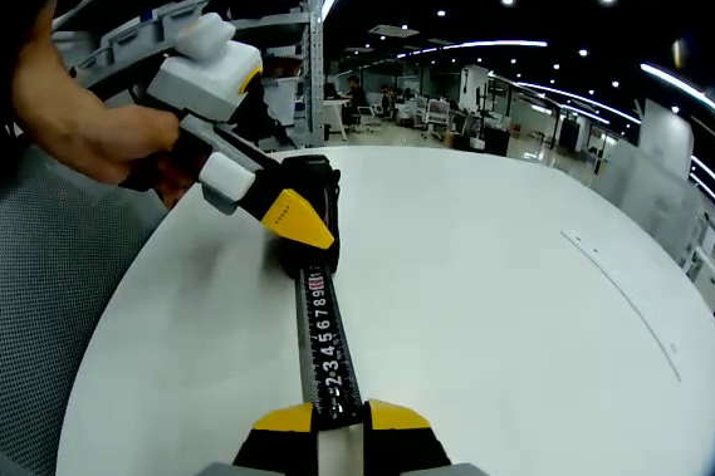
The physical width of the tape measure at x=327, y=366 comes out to 2.8 centimetres.
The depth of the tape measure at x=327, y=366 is 14.1 centimetres.
